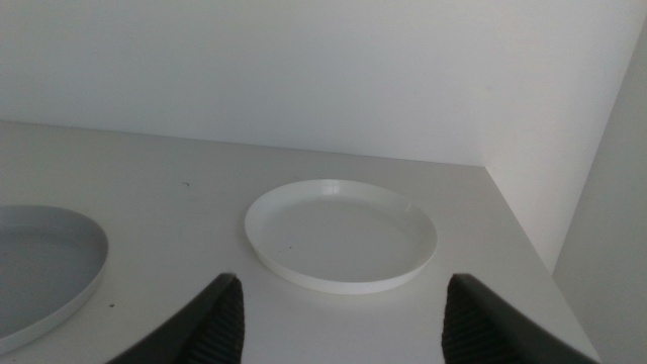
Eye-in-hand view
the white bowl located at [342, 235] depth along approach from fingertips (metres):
0.312
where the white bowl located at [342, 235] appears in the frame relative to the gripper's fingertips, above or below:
above
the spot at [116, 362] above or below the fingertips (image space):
below
